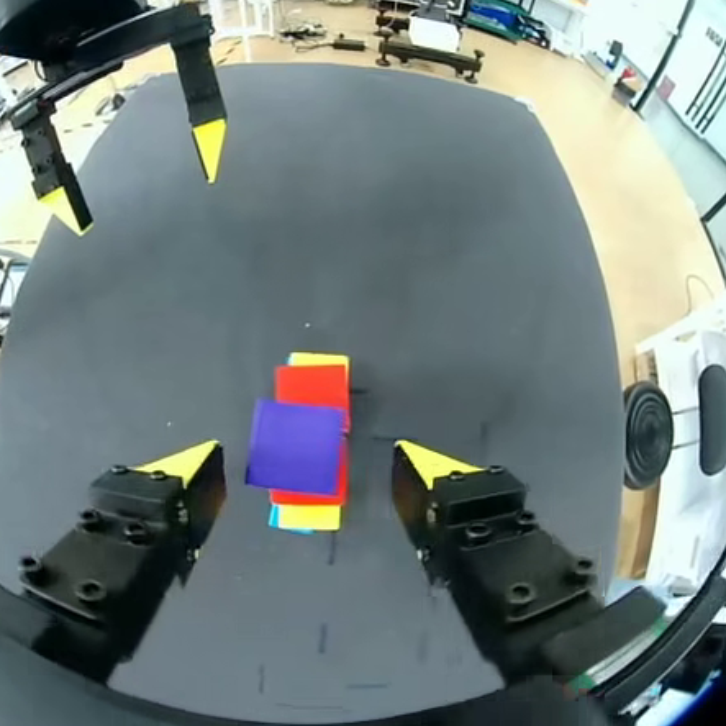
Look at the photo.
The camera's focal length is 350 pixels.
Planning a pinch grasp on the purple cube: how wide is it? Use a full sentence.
The purple cube is approximately 3.0 cm in width.
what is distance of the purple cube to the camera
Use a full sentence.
The purple cube has a depth from the camera of 11.3 cm.
